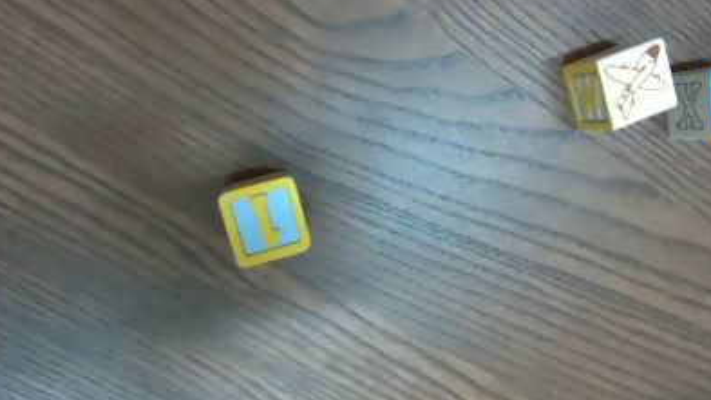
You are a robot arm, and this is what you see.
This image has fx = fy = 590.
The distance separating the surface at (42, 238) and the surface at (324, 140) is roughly 12.5 centimeters.
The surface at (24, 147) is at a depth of 23.9 centimeters.
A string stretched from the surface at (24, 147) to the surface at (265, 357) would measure 13.4 centimeters.
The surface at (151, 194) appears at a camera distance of 24.8 centimeters.
